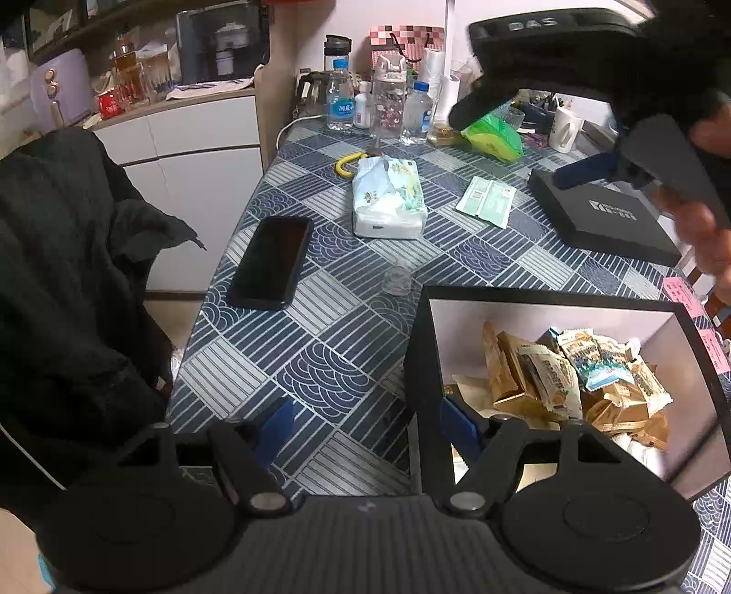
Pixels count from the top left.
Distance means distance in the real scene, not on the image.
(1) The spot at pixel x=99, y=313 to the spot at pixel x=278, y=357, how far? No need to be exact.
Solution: 241 millimetres
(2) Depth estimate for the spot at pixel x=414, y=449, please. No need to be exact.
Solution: 259 millimetres
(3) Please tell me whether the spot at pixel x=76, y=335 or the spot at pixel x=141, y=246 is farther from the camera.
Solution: the spot at pixel x=141, y=246
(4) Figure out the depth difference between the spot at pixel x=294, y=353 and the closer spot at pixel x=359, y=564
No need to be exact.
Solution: 292 millimetres
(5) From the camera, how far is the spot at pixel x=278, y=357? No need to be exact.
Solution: 332 millimetres
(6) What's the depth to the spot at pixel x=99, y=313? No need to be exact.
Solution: 322 millimetres
